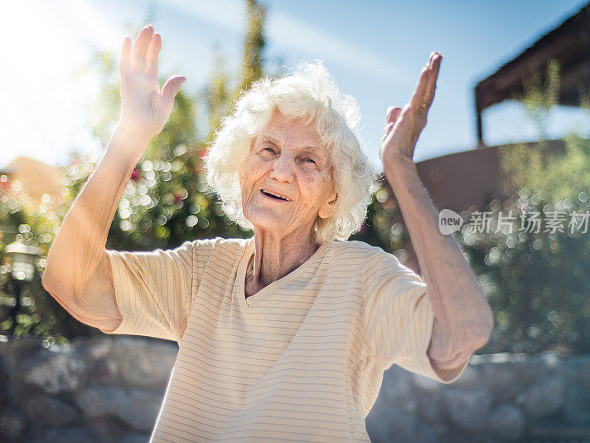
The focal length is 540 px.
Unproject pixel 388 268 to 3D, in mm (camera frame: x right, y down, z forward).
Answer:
(235, 118, 1372)

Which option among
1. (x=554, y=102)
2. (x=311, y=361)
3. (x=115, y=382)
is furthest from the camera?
(x=554, y=102)

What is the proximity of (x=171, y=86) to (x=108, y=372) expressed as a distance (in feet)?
9.71

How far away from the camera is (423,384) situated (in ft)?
13.4

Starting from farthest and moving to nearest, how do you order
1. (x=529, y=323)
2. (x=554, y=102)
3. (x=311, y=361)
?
(x=554, y=102) → (x=529, y=323) → (x=311, y=361)

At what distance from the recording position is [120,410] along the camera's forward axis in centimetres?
389

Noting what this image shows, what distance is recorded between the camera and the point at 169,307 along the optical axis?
158cm

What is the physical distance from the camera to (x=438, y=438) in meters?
4.05

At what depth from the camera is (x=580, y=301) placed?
4.51 meters

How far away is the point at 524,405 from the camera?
4.18 m

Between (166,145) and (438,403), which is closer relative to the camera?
(438,403)

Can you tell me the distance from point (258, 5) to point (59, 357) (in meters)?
4.42

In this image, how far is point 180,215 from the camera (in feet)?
14.6

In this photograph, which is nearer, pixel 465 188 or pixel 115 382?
pixel 115 382

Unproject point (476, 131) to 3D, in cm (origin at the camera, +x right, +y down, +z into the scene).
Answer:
(316, -157, 948)

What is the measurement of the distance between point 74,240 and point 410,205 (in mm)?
837

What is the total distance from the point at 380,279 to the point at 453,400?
3123mm

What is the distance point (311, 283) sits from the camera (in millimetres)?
1514

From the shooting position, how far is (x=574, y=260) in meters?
4.48

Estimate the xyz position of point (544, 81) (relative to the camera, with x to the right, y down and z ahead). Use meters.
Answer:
(3.76, -2.10, 8.19)

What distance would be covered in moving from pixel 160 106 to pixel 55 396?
10.3 ft

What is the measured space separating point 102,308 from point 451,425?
3383 millimetres

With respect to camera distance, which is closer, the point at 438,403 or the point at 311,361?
the point at 311,361
